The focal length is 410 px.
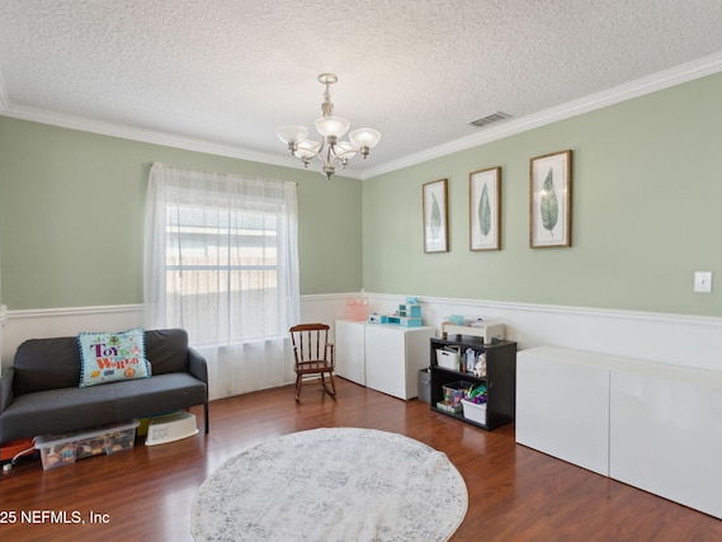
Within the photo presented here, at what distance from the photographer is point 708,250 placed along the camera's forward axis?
2.46m

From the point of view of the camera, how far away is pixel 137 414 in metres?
3.00

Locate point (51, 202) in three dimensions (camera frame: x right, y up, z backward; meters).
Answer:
(-2.57, 0.57, -3.48)

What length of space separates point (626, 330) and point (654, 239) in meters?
0.67

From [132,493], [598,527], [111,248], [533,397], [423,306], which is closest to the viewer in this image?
[598,527]

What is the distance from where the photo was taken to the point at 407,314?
14.5 feet

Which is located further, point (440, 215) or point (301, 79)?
point (440, 215)

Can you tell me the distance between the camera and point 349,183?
208 inches

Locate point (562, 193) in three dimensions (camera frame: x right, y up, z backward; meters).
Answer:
(1.62, 0.62, -3.20)

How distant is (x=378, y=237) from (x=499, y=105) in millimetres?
2338

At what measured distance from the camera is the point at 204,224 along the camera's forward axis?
13.6ft

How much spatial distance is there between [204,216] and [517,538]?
3695 millimetres

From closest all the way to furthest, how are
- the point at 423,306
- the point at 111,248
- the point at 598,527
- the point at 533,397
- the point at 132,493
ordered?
the point at 598,527 → the point at 132,493 → the point at 533,397 → the point at 111,248 → the point at 423,306

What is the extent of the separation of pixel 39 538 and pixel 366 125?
11.4ft

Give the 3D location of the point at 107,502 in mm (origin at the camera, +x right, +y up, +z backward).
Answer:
(-1468, -1340, -2408)

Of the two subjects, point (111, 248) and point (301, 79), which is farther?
point (111, 248)

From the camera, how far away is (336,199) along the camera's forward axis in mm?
5163

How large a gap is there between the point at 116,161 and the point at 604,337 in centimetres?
437

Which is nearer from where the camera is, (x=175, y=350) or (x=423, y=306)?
(x=175, y=350)

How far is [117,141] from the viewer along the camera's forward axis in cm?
376

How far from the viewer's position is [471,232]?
3.96m

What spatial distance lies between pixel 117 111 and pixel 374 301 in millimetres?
3312

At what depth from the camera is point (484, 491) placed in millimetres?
2386
